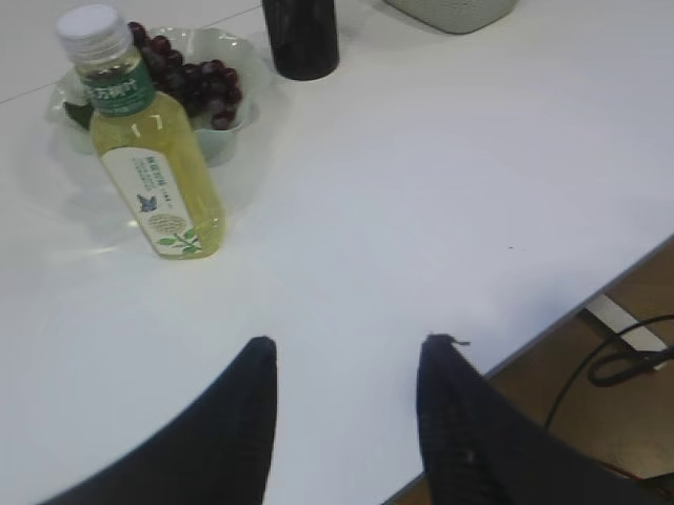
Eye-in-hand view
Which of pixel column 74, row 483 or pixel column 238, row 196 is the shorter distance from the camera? Pixel column 74, row 483.
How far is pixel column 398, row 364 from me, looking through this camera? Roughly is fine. 38 cm.
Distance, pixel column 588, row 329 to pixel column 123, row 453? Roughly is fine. 114 cm.
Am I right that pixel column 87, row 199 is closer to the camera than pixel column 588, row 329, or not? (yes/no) Yes.
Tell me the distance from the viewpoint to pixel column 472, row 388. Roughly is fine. 9 cm.
